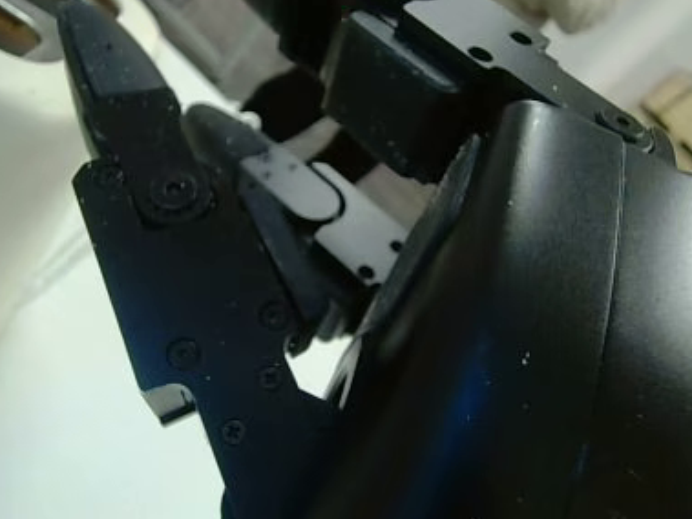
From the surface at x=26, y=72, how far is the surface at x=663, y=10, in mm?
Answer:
Around 3137mm.
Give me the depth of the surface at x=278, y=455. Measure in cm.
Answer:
I'd say 6.9cm.
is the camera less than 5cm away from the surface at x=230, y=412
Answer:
no
